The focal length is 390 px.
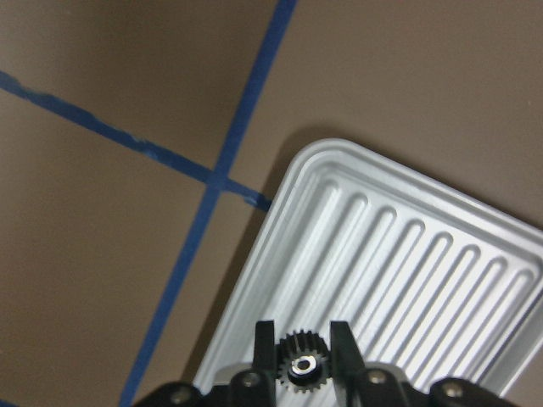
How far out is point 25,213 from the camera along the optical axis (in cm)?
26.1

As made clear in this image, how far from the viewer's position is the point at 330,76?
0.229 m

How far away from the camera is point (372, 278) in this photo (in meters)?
0.261

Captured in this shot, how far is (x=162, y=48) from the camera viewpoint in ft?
0.751

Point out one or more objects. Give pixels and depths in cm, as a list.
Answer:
- ribbed metal tray (407, 281): 26.0 cm

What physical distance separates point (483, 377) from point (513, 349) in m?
0.030

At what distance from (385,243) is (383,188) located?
0.037 m

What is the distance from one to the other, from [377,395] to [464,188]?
175mm

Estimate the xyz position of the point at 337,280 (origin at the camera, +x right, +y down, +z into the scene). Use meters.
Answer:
(0.042, 0.051, 0.262)

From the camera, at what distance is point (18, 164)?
0.827 feet

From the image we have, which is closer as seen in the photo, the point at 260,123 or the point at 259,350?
the point at 259,350

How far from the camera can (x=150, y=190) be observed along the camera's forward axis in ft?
0.830

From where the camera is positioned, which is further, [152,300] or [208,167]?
[152,300]

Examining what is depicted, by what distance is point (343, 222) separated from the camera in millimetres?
251

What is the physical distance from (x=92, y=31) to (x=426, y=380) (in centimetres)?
31.5

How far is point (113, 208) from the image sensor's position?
0.257m

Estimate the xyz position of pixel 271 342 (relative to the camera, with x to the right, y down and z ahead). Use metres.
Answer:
(-0.001, 0.049, 0.139)
